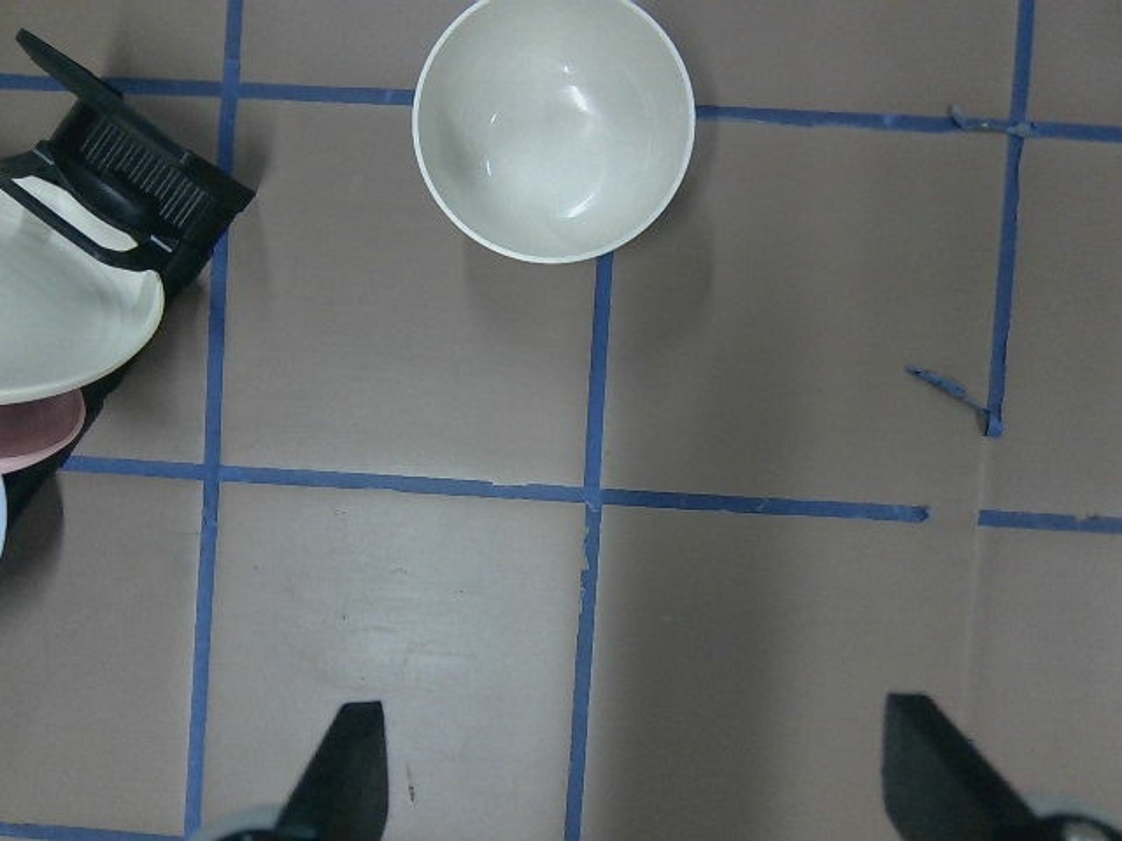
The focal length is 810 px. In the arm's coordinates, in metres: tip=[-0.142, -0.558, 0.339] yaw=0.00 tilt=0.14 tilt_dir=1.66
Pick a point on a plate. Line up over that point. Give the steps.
Plate: pixel (79, 316)
Where the gripper would land: (598, 528)
Offset right in the picture: about -0.293 m
Offset up in the picture: about 0.131 m
Picture right, in the arm's axes = (cos(yaw), sin(yaw)) = (cos(0.00), sin(0.00)) = (1.000, 0.000)
Picture up, in the arm's axes = (-sin(yaw), cos(yaw)) = (0.000, 1.000)
Move = offset right * picture right + offset up * picture up = -0.293 * (1.000, 0.000) + 0.131 * (0.000, 1.000) = (-0.293, 0.131) m
New position = tip + move = (-0.142, -0.558) + (-0.293, 0.131) = (-0.435, -0.427) m
Distance to move = sqrt((-0.293)^2 + 0.131^2) = 0.321 m
Lined up to begin with (within 0.02 m)? 0.321 >= 0.02, so no
